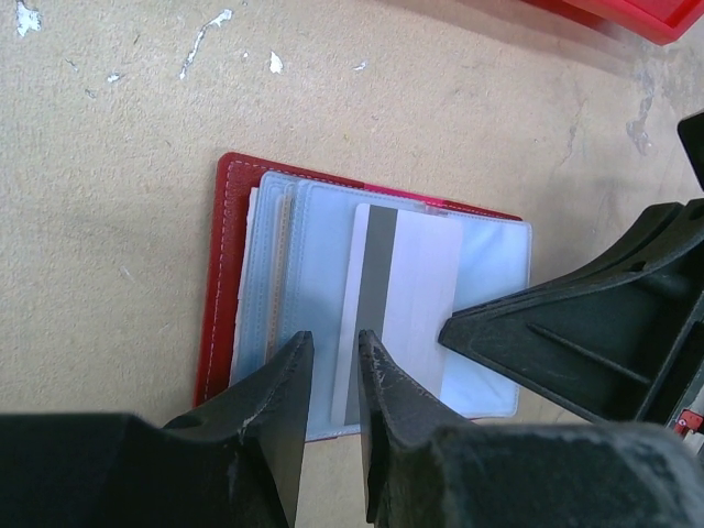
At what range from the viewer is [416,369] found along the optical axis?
0.596ft

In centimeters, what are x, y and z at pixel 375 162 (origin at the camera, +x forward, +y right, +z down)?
(17.8, 0.8, -4.4)

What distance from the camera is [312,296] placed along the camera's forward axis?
0.15 m

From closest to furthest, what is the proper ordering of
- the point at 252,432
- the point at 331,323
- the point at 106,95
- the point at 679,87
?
the point at 252,432 < the point at 106,95 < the point at 331,323 < the point at 679,87

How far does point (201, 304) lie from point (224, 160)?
48mm

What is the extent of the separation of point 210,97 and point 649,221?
192mm

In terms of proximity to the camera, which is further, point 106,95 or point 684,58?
point 684,58

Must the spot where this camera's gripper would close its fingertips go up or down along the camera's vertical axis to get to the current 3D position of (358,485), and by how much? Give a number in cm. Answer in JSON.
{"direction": "down", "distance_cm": 7.0}

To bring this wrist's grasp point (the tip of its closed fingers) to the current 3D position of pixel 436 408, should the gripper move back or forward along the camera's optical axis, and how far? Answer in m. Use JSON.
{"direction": "back", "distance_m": 0.067}

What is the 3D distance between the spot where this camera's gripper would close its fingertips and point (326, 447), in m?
0.06

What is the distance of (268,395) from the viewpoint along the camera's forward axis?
8.8 cm

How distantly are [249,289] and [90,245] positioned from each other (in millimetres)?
48

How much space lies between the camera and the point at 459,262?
0.608 feet

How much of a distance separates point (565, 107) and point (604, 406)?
0.17 m

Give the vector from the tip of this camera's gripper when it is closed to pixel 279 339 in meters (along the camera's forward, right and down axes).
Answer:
(-0.001, -0.018, 0.000)

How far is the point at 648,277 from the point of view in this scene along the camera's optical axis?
16.5cm

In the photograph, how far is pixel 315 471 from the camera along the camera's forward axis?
172 millimetres

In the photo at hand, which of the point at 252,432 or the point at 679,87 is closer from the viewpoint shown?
the point at 252,432

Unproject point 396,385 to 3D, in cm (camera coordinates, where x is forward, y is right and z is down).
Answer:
(9.4, 0.9, 2.6)

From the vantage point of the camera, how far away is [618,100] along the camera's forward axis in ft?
0.92

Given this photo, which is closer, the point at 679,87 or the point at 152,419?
the point at 152,419

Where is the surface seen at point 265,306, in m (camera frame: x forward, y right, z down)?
(0.143, -0.031, 0.013)

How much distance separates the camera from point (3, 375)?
0.12 meters

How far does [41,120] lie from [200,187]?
45mm

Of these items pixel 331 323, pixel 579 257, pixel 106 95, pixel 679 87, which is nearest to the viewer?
pixel 106 95

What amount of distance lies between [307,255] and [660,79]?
31.8cm

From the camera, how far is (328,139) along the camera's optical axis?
16.6cm
